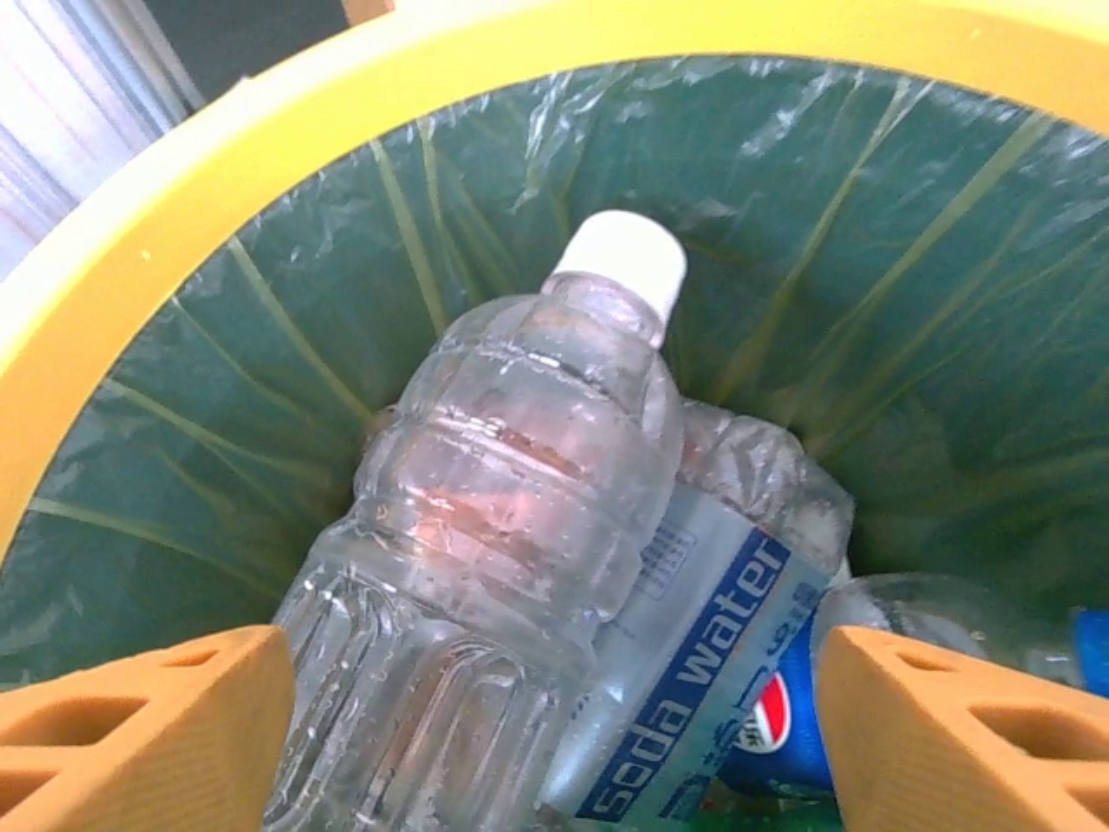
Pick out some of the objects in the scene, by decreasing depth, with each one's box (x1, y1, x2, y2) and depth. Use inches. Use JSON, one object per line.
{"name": "green plastic bag", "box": [0, 57, 1109, 685], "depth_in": 7.2}
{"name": "clear plastic bottle", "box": [811, 574, 1109, 695], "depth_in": 6.4}
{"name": "soda water bottle", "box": [541, 402, 853, 829], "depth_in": 5.9}
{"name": "soda water bottle", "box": [265, 211, 684, 832], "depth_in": 4.7}

